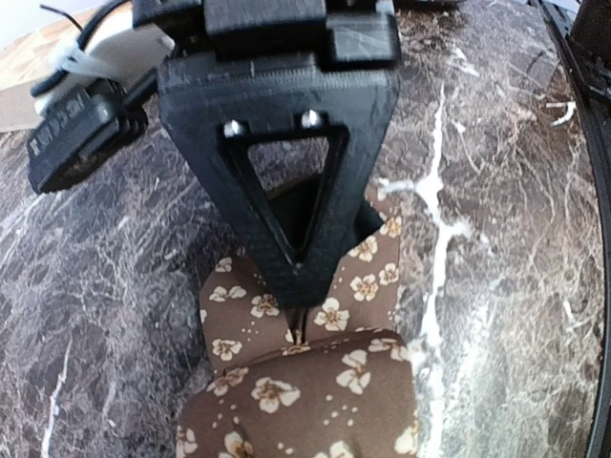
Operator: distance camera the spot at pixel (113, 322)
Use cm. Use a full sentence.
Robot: From the lens, the spot at pixel (113, 322) is about 13.4 cm away.
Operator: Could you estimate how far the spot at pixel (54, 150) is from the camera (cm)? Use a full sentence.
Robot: From where the picture was taken, the spot at pixel (54, 150) is about 9.8 cm away.
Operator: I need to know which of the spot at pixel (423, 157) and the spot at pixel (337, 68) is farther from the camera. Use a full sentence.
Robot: Out of the spot at pixel (423, 157) and the spot at pixel (337, 68), the one further from the camera is the spot at pixel (423, 157).
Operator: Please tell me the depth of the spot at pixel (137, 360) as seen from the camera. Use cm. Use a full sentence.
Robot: From the lens, the spot at pixel (137, 360) is about 12.4 cm away.
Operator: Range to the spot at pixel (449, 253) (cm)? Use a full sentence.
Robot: From the lens, the spot at pixel (449, 253) is about 13.8 cm away.
